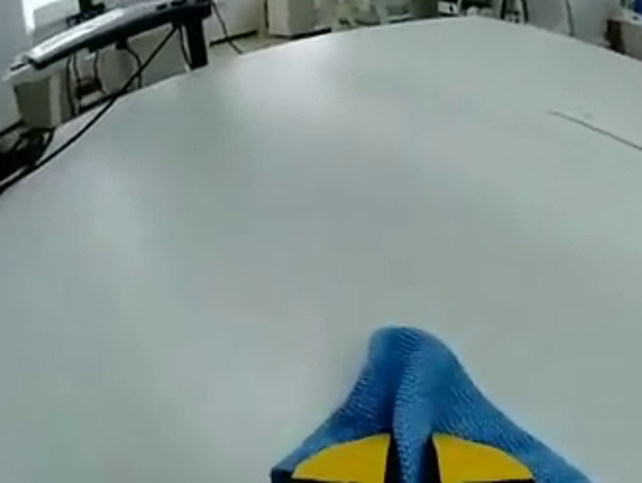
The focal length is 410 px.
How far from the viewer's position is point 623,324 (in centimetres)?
15.2

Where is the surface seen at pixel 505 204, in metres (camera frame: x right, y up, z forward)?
(0.114, 0.024, 0.236)

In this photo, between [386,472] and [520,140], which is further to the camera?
[520,140]

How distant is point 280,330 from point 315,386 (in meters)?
0.033

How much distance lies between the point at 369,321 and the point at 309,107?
0.886 ft

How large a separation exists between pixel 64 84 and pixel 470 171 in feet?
6.998

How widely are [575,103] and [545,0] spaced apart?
1825 millimetres

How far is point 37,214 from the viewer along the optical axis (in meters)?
0.284

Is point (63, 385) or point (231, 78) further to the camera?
point (231, 78)

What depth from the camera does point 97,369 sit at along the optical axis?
0.165 m

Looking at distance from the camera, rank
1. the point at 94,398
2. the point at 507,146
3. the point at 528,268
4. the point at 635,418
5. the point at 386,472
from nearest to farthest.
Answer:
the point at 386,472 < the point at 635,418 < the point at 94,398 < the point at 528,268 < the point at 507,146

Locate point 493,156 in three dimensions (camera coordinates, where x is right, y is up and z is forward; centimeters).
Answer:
(13.0, 6.7, 28.6)

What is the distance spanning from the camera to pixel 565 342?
5.97 inches

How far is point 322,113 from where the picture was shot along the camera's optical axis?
37.1 cm

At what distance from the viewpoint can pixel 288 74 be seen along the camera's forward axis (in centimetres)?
49.2

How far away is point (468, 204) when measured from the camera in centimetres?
23.8

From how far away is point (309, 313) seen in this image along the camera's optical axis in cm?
18.2
